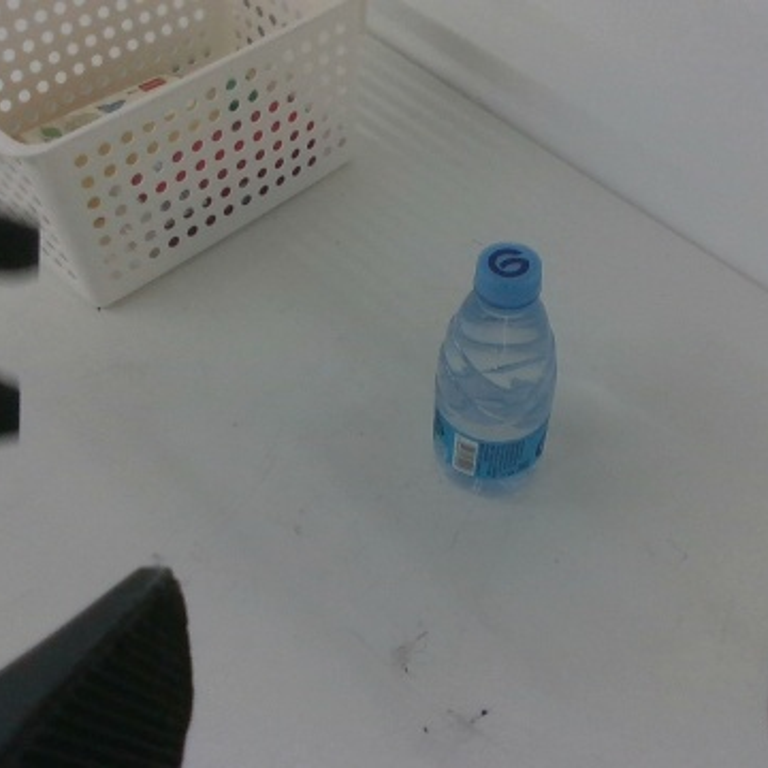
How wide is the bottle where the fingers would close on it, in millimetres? 61
